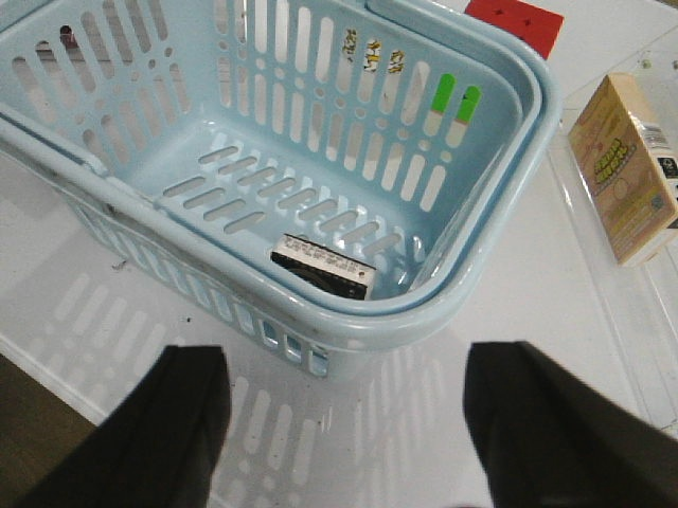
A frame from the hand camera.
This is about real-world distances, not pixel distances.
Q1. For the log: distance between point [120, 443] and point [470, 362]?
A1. 68 millimetres

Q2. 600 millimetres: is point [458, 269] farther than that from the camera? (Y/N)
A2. N

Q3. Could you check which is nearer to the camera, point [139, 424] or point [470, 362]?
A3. point [139, 424]

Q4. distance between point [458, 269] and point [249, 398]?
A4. 212 millimetres

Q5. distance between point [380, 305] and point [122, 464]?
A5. 150 millimetres

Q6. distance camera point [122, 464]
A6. 77 millimetres

